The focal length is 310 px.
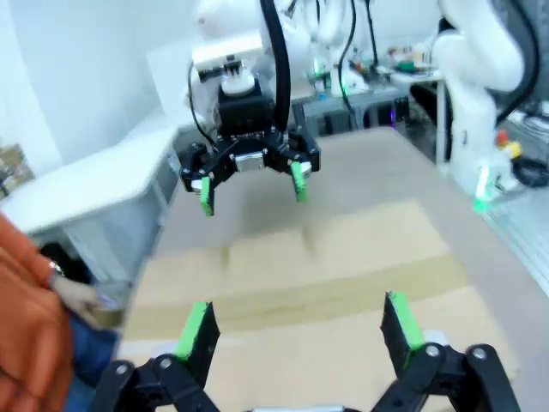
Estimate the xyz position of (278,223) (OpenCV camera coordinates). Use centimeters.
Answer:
(0.7, 2.3, 55.3)

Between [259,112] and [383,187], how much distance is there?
331 millimetres

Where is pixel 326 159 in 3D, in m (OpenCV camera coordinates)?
(0.121, -0.120, 0.712)

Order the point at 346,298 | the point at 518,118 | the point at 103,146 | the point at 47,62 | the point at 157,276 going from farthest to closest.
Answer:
the point at 103,146 → the point at 47,62 → the point at 518,118 → the point at 157,276 → the point at 346,298

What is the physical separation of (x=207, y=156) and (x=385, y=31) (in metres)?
3.096

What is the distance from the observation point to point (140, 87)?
230.9 cm

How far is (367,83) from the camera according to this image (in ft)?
5.626

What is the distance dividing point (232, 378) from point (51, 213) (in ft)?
3.139

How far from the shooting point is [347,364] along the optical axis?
0.220 m

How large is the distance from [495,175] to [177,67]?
1.686 metres

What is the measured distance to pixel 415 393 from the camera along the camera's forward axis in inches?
2.82

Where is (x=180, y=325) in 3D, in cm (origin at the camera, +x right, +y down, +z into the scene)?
(-9.2, 11.3, 28.2)

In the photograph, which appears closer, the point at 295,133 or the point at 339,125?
the point at 295,133

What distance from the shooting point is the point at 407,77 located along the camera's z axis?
1.587 metres

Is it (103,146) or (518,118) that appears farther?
(103,146)

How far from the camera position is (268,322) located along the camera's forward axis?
0.885ft

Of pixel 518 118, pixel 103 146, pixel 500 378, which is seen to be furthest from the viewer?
pixel 103 146

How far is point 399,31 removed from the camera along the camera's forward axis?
8.607 feet

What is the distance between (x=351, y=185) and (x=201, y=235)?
1.004 ft

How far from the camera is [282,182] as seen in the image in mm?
665

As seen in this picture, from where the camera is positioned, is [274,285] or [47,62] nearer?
[274,285]

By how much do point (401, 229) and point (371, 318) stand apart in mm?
120

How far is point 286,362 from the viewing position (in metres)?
0.232
